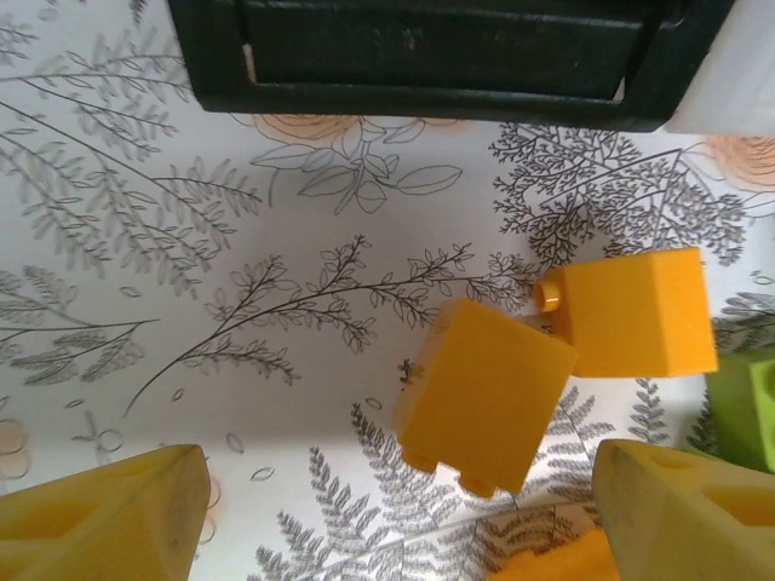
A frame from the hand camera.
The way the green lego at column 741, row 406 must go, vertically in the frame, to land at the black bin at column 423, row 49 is up.
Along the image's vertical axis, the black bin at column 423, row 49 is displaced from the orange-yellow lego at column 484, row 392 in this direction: up.
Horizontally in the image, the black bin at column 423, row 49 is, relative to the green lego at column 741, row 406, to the left.
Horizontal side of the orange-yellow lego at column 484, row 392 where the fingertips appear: left
